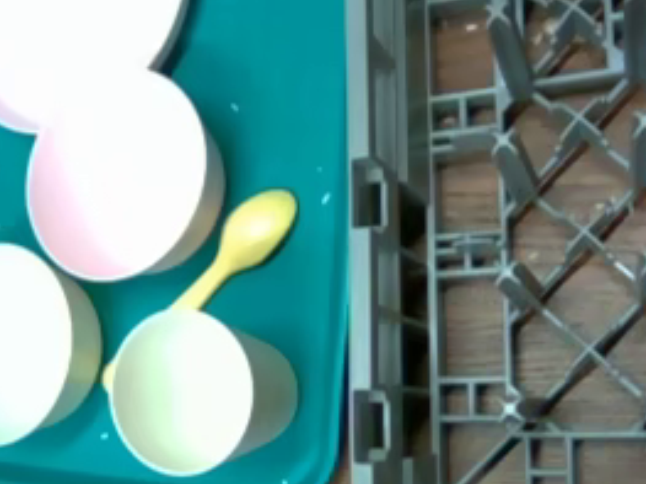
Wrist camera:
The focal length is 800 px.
Can you confirm whether the white-pink bowl at <124, 165> is wider than 20 centimetres?
A: Yes B: No
B: No
left or right: which way must the white-pink bowl at <124, 165> shift to be centred horizontally in the frame?
A: right B: left
A: right
